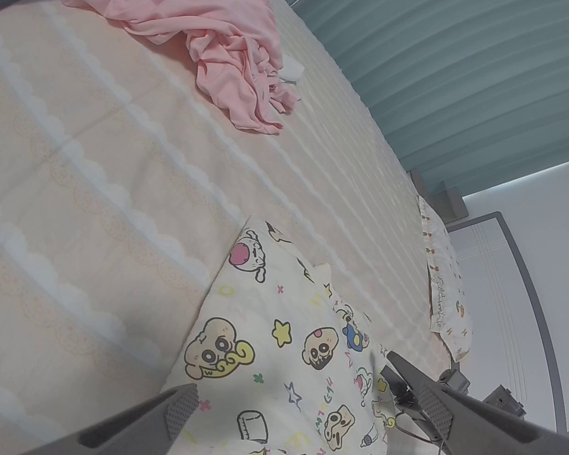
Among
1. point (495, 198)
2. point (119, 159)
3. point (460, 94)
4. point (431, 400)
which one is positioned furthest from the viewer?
point (495, 198)

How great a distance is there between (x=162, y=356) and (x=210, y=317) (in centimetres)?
4.6

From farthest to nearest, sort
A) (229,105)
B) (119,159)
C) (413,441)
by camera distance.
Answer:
(413,441)
(229,105)
(119,159)

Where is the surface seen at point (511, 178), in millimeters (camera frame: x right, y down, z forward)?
(1613, -434, 1290)

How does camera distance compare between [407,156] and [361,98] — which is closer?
[361,98]

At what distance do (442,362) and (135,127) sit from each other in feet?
3.287

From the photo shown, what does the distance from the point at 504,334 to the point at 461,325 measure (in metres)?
0.321

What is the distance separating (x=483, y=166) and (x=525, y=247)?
2.242 feet

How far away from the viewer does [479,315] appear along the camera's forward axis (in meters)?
0.869

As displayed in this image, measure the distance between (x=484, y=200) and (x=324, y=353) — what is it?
5.914 ft

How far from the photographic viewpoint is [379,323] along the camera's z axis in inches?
15.45

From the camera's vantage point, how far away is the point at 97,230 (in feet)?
0.486

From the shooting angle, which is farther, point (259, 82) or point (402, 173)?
point (402, 173)

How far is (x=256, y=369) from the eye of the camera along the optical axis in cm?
15.6

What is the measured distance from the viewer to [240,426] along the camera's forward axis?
0.129 meters

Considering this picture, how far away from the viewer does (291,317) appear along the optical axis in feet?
0.671

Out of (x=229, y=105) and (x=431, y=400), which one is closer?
(x=431, y=400)

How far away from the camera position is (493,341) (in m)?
0.733

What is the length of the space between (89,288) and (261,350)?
13.0cm

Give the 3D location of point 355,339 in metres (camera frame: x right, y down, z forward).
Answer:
(0.087, 0.136, 0.263)

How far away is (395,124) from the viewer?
1.388 m

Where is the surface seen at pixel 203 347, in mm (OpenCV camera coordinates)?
(-59, 83, 152)

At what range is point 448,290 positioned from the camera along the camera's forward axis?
725 millimetres
